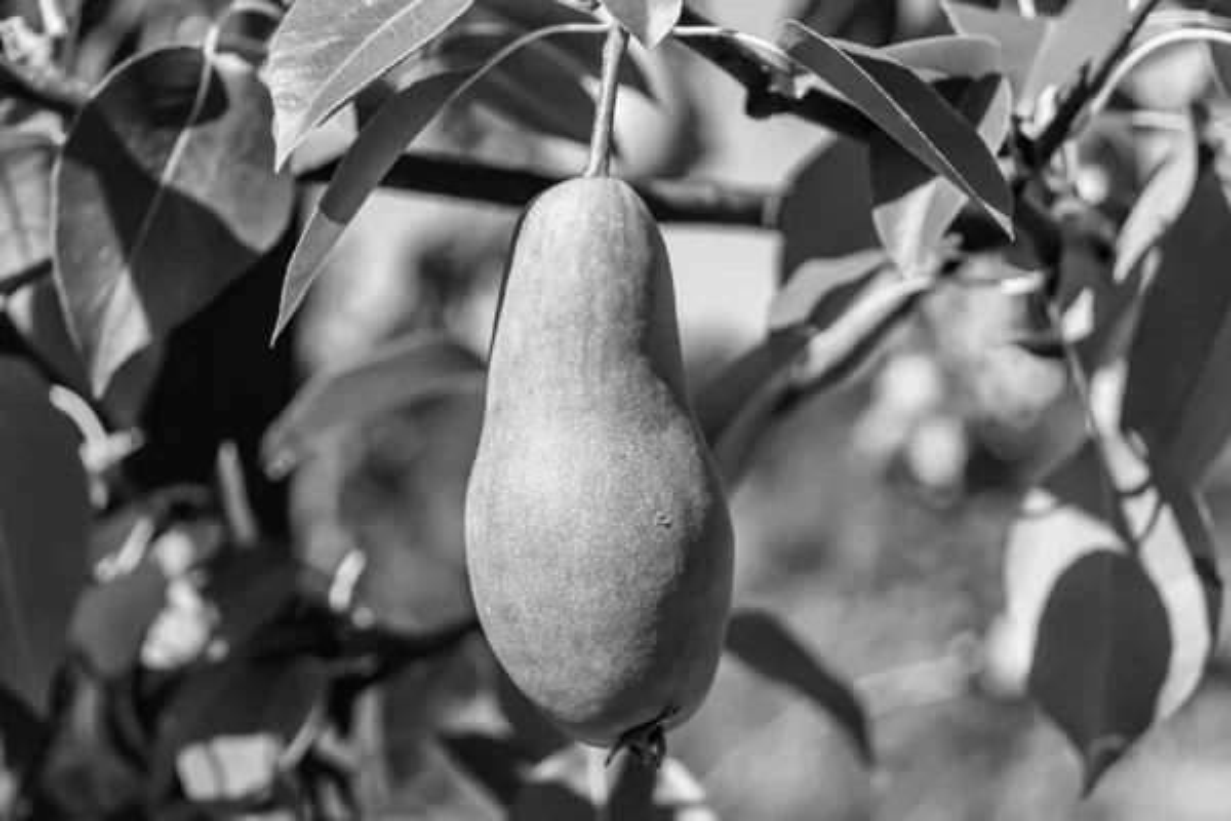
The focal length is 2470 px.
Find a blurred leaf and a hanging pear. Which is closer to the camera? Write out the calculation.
Blurred leaf: pixel (1115, 600), depth ≈ 61.9 cm
Hanging pear: pixel (598, 481), depth ≈ 47.1 cm
Compare the depths: 47.1 < 61.9
Closer to the camera: hanging pear
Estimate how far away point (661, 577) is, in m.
0.468
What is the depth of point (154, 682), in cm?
82.5
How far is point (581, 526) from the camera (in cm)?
46.7
